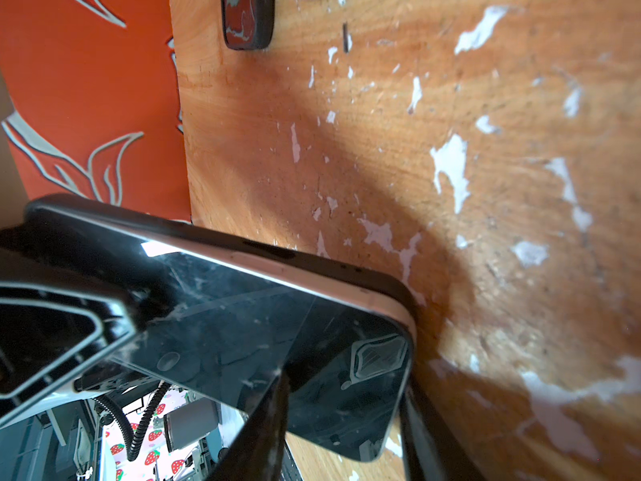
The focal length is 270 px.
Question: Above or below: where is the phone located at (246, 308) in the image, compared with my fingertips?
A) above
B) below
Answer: A

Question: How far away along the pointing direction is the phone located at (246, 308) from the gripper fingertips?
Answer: 0.6 centimeters

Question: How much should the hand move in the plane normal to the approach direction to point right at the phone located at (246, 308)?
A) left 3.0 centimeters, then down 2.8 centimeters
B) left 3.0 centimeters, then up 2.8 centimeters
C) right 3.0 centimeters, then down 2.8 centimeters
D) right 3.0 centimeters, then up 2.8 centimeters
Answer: B

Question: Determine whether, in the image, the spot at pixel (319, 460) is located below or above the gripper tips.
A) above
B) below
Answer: B

